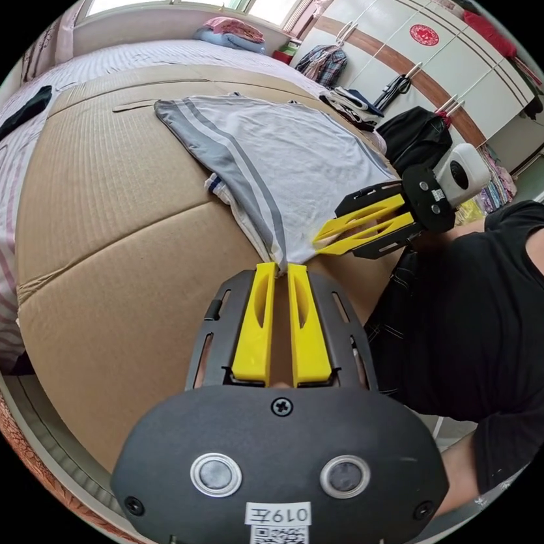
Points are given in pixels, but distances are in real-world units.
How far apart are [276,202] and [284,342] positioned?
18.1cm

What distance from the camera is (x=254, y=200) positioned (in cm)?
21.7

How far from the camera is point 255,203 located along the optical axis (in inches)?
8.52

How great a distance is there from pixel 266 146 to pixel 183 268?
266 mm

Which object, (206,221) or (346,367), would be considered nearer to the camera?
(346,367)

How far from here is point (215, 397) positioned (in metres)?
0.050

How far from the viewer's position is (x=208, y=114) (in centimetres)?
26.2

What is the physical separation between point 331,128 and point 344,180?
31.0 centimetres

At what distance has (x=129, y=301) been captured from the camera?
13.5cm

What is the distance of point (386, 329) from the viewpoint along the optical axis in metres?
0.288

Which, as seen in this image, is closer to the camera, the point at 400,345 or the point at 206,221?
the point at 206,221

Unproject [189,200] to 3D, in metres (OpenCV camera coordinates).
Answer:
(-0.098, -0.084, 0.195)

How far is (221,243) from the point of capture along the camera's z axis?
193 mm

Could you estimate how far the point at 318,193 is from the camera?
297 mm

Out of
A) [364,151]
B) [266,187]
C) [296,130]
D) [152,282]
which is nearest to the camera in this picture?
[152,282]

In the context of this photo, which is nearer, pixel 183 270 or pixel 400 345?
pixel 183 270

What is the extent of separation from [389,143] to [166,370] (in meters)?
2.267

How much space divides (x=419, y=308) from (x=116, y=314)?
0.420 m

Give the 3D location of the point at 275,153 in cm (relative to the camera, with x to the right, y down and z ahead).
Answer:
(0.6, -21.5, 29.3)

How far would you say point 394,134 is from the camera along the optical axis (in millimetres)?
1277

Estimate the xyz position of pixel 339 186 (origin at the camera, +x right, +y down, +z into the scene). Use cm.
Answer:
(14.1, -17.8, 34.1)

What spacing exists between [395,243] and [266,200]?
17.4 cm

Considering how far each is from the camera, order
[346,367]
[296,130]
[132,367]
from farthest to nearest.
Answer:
[296,130] > [132,367] > [346,367]
